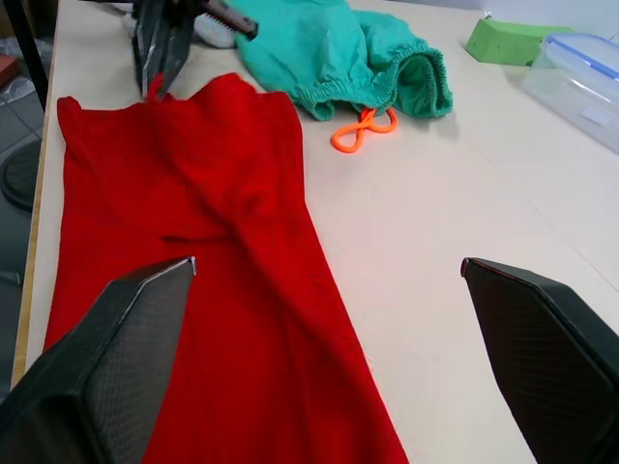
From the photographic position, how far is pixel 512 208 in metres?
0.333

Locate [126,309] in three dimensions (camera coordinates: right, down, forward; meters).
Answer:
(-0.032, 0.014, 0.066)

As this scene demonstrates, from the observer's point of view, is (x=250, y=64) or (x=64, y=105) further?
(x=250, y=64)

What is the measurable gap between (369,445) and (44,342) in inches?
6.31

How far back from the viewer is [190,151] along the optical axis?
0.884 feet

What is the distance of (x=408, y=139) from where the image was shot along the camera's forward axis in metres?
0.381

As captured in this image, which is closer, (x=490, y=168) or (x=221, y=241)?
(x=221, y=241)

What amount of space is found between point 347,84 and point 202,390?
30.3cm

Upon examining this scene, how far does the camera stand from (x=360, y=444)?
0.169 metres

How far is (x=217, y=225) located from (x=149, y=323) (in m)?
0.175

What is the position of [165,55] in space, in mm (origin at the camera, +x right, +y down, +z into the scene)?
(-106, -127, 273)

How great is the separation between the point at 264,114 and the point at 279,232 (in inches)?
4.88

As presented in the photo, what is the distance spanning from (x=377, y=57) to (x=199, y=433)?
1.252 ft

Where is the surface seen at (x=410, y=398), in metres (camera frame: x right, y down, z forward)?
(0.051, 0.086, 0.192)

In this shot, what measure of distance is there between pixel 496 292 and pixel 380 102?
325mm

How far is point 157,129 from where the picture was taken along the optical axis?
0.277m

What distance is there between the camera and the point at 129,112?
305 millimetres

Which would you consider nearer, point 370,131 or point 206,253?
point 206,253

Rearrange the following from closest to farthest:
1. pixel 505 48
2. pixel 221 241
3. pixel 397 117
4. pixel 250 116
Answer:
pixel 221 241 → pixel 250 116 → pixel 397 117 → pixel 505 48

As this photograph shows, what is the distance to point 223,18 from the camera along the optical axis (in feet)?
1.011

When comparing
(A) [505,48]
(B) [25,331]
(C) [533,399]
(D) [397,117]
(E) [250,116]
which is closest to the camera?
(C) [533,399]

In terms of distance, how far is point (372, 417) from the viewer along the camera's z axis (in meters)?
0.176

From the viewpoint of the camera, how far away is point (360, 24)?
50.8cm
